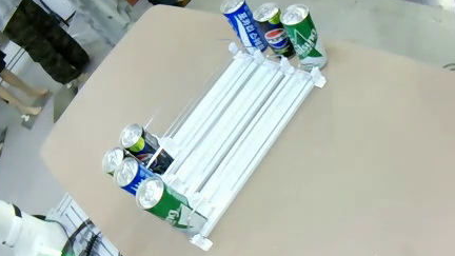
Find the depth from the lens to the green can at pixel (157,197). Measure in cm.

54.5 centimetres

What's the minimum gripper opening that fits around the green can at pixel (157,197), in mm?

46 millimetres

